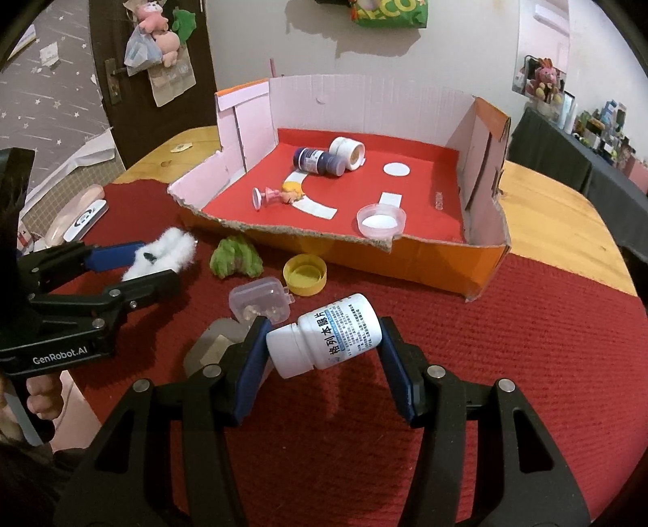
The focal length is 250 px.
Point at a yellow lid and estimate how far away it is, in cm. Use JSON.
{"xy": [304, 271], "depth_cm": 17.4}
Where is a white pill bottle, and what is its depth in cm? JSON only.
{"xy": [325, 337], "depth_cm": 9.5}
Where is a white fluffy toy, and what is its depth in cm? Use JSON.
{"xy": [172, 251], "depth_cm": 13.5}
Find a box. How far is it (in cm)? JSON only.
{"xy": [453, 136], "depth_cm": 24.3}
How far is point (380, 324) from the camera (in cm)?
10.6
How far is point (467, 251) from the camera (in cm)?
11.9
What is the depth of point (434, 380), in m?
0.070
